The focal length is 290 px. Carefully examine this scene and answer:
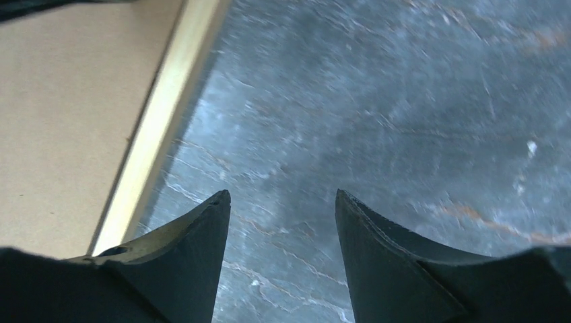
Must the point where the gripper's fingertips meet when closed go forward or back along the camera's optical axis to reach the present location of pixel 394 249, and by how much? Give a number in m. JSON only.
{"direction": "back", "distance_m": 0.075}

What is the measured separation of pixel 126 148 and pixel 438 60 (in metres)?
0.184

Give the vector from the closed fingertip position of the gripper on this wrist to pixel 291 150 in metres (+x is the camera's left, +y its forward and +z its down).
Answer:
(-0.005, 0.026, -0.025)

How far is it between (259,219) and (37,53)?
164mm

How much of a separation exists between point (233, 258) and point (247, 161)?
6.9 cm

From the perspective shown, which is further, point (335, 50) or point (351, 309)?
point (351, 309)

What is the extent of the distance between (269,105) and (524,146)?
0.475 feet

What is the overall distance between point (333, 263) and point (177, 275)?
0.132 metres

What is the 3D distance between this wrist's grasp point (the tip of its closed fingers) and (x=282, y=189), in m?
0.033

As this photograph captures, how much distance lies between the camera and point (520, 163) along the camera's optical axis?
6.39 inches

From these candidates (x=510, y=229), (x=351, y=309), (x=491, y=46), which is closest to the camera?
(x=491, y=46)

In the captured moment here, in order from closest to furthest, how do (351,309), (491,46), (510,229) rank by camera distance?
(491,46) → (510,229) → (351,309)

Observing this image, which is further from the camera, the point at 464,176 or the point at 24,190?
the point at 24,190

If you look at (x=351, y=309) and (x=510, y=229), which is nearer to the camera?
(x=510, y=229)

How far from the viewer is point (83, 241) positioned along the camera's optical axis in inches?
7.53

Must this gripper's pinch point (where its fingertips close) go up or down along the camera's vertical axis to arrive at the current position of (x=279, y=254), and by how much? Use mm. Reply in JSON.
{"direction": "down", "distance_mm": 44}

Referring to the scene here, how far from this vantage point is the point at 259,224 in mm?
189

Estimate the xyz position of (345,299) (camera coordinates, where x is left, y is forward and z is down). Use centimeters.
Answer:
(-4.1, 19.5, 9.2)

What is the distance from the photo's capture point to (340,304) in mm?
196

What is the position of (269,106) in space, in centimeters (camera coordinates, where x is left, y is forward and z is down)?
(0.9, 17.2, -3.3)

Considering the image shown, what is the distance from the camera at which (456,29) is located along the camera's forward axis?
0.495 ft

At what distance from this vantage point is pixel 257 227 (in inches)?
7.48

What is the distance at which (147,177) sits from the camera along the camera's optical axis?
0.178 metres

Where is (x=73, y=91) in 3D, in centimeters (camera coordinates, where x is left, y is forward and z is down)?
(12.4, 16.9, -4.2)

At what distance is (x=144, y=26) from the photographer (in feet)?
0.515

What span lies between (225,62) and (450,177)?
0.482 ft

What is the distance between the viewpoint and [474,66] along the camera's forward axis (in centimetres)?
15.4
